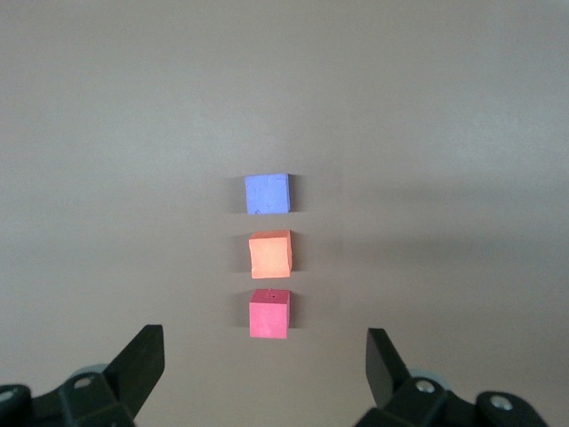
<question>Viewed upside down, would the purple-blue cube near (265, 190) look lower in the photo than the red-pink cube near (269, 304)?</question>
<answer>Yes.</answer>
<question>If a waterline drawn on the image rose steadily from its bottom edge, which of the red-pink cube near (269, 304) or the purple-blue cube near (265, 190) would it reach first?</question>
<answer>The red-pink cube.</answer>
